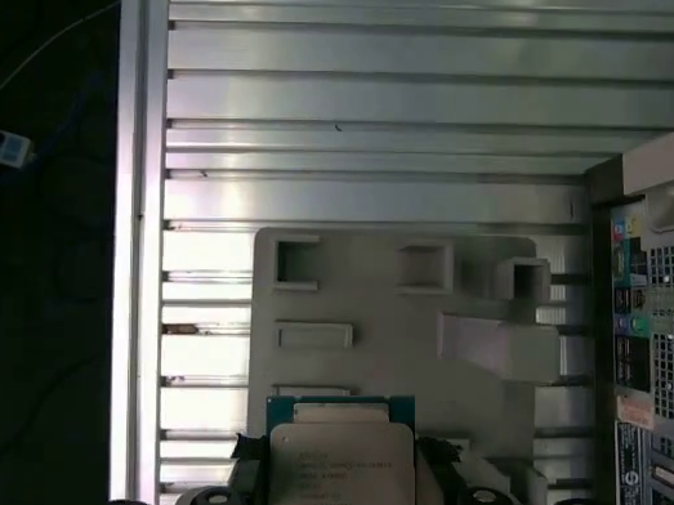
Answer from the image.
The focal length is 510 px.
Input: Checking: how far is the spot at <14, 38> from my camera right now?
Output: The distance between the camera and the spot at <14, 38> comes out to 1188 mm.
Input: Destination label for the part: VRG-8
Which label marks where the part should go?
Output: VRG-8
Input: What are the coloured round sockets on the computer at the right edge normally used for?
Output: Plugging in computer accessories
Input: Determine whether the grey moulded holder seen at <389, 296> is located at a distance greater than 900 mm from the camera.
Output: nope
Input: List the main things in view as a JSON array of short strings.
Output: ["grey moulded holder", "ridged metal surface", "square metal-topped part", "gripper", "computer back panel", "cable"]
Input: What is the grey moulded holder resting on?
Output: The grey moulded holder is on a ridged metal surface.
